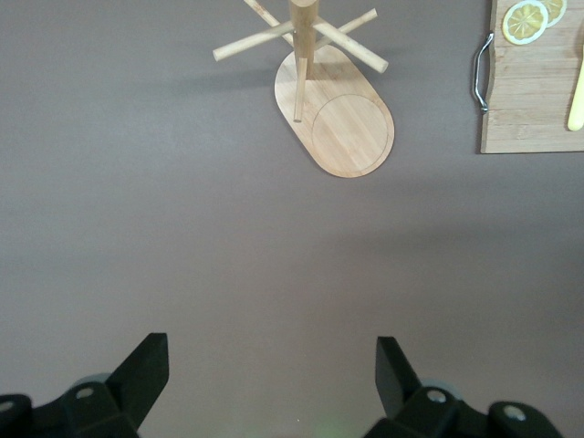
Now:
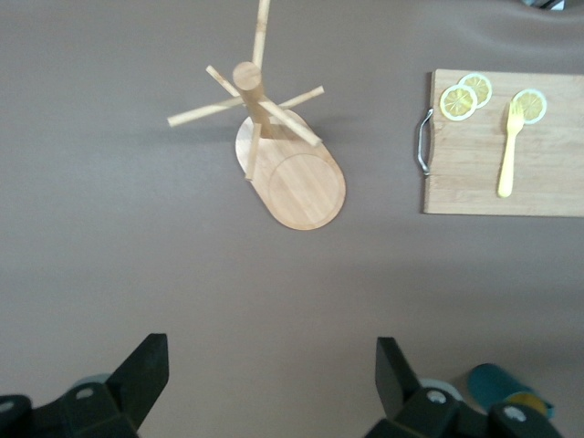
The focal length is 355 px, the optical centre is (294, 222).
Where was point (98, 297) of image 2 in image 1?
[145, 255]
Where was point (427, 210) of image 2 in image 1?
[484, 150]
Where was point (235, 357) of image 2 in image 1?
[284, 309]
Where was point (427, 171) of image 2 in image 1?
[485, 106]
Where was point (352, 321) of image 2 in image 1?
[402, 271]
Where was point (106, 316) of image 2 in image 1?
[154, 273]
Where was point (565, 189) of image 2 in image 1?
out of view
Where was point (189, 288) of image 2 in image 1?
[234, 243]
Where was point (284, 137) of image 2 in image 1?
[326, 77]
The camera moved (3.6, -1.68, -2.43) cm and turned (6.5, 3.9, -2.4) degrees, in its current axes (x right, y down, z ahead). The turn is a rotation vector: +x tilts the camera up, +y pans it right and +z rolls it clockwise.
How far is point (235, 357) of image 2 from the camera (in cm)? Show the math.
Same point in image 1: (284, 309)
Lens distortion: small
Corrected for the turn = (284, 309) rotated by (-6.5, -3.9, 2.4) degrees = (254, 353)
Parallax in x = 254 - 235 = 19 px
Pixels from centre = 254 - 294 = -40 px
Depth = (focal length * move right - pixels from centre * move ahead) / parallax = (355 * 3.6 - (-40) * (-2.43)) / 19 = (1278 - 97.2) / 19 = 1180.8 / 19 = 62.1 cm
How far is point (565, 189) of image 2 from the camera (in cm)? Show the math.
Same point in image 1: out of view, so can't triangulate
Depth ~ 60.9 cm
